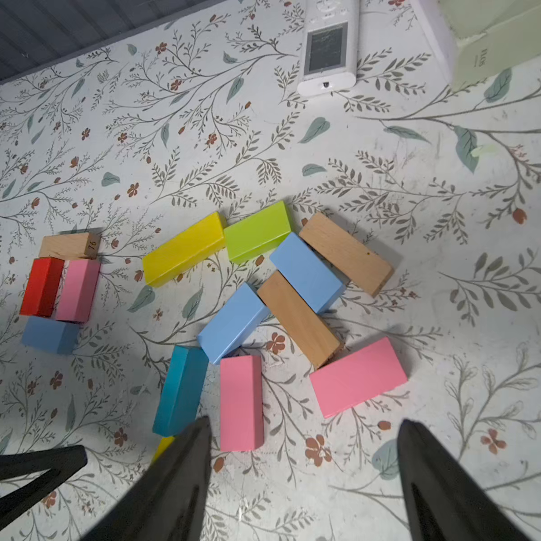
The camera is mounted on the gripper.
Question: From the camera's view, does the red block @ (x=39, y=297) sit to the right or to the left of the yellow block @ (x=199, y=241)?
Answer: left

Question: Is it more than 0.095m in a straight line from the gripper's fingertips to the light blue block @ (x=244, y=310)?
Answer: Yep.

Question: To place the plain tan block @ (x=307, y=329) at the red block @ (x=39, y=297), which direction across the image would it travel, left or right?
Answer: left

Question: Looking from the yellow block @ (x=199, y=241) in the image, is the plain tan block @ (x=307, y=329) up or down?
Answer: down

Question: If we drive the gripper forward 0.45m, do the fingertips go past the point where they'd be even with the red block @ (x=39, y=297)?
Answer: Yep.

